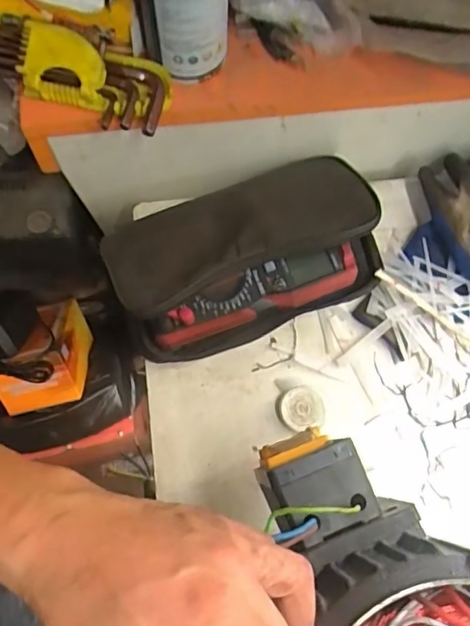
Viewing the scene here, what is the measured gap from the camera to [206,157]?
48.9 centimetres

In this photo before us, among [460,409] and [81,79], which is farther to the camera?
[460,409]

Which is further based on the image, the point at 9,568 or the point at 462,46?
the point at 462,46

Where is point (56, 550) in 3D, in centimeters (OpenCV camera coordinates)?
(-7.3, 9.7, 21.6)

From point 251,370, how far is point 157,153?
0.21m

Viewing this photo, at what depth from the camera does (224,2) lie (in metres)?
0.39

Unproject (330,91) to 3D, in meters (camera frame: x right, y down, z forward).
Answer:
(0.078, -0.182, 0.444)

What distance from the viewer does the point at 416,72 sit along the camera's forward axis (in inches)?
16.74

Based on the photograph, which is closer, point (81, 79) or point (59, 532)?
point (59, 532)

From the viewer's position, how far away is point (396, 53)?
41.9 centimetres

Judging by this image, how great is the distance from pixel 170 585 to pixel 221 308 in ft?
0.90

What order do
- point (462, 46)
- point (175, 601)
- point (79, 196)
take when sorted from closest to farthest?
point (175, 601) → point (462, 46) → point (79, 196)

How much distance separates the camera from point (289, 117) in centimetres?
45.4

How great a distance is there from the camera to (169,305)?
0.42m

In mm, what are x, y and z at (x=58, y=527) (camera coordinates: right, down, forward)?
(-75, 91, 224)

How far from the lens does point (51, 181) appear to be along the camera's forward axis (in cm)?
53.3

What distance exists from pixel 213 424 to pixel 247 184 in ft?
0.72

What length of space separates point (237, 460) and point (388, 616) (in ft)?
0.69

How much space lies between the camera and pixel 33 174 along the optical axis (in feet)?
1.79

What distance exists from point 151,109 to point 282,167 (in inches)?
5.66

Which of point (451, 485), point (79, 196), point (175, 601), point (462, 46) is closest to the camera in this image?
point (175, 601)

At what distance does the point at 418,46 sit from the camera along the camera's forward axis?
1.373ft

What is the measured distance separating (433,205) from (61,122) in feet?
1.14
